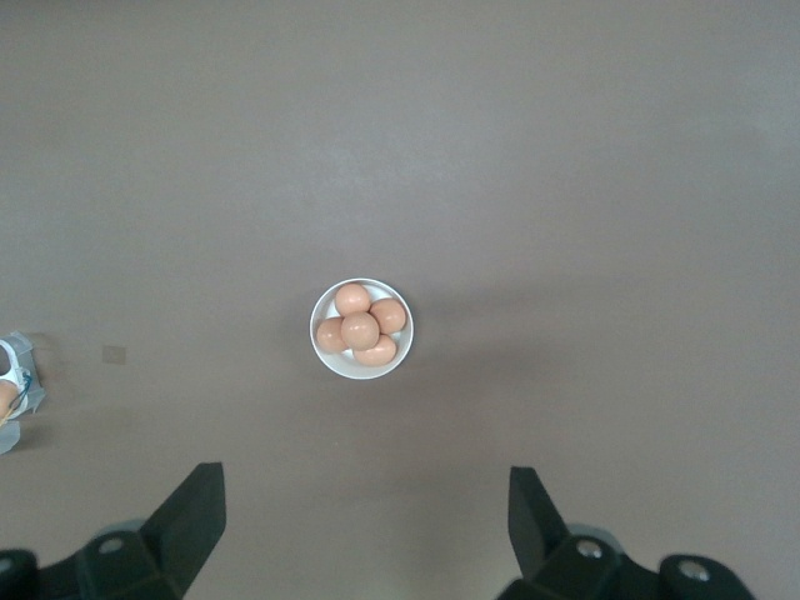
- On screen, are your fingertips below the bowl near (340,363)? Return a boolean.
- True.
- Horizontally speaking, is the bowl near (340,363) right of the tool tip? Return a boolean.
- False
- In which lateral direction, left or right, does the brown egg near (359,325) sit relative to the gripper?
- Left.
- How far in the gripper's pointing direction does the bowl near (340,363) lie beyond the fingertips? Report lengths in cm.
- 41 cm.
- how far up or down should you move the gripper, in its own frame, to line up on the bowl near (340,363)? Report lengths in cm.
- Down 6 cm.
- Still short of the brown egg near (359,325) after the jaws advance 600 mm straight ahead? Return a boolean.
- False
